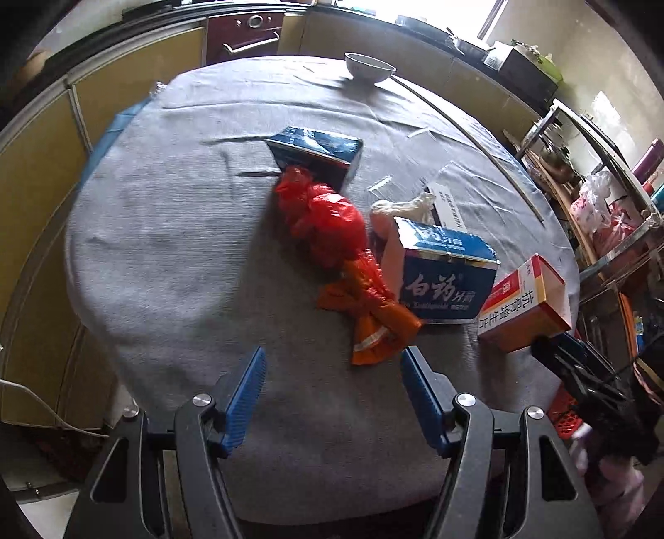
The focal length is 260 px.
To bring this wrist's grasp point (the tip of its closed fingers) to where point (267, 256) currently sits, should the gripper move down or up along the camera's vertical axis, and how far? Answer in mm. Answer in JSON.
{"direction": "up", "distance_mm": 56}

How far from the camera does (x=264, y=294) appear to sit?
0.573 feet

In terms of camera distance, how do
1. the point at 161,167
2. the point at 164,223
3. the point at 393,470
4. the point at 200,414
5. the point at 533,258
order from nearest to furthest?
the point at 200,414, the point at 393,470, the point at 533,258, the point at 164,223, the point at 161,167

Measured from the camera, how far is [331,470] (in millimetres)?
130

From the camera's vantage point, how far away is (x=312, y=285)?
0.187 metres

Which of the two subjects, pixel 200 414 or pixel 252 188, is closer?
pixel 200 414

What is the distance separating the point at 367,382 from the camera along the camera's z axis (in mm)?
164

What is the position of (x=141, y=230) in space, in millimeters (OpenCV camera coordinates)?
(-163, -47, 171)

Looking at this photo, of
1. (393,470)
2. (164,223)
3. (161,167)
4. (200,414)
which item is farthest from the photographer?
(161,167)

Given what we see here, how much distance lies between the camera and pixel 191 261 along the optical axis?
0.563ft

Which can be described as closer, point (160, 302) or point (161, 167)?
point (160, 302)

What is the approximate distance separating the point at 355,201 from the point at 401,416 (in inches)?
7.62

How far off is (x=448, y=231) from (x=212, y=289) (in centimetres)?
18.0

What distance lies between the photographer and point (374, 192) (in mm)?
250

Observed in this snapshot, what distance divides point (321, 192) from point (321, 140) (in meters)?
0.058

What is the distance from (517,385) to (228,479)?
0.262m

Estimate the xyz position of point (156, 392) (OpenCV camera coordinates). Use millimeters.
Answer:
(-112, 70, 124)

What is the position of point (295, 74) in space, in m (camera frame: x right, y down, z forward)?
(-0.072, -0.427, 0.383)

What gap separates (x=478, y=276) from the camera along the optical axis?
16.9 cm

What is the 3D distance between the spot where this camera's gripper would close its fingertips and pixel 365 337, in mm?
38

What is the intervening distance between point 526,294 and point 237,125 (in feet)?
1.173

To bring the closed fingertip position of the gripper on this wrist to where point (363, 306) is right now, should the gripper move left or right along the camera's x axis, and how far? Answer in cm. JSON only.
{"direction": "right", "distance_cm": 2.2}

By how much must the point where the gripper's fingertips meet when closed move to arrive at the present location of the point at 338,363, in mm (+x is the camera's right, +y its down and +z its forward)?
(5, 18, 35)

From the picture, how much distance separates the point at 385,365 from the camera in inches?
6.77

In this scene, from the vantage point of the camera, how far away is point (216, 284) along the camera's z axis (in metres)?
0.168

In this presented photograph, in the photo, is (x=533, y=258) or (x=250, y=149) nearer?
(x=533, y=258)

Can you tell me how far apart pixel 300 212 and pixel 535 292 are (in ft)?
0.602
